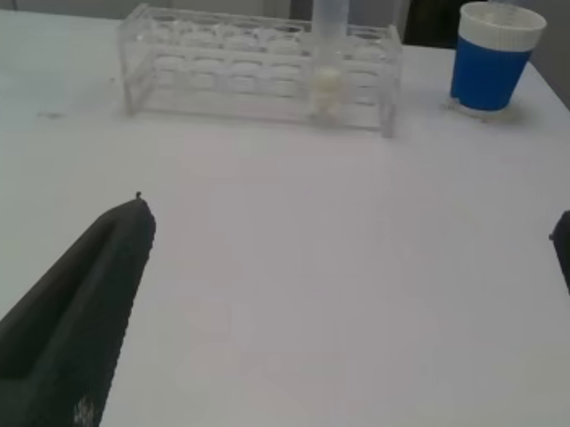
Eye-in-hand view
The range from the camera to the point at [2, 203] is 37.0 centimeters.
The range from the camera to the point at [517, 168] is 44.4 centimeters.
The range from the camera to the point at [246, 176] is 41.1 centimeters.
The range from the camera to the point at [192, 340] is 28.3 centimeters.
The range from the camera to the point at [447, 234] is 36.7 centimeters.
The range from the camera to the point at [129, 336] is 28.3 centimeters.
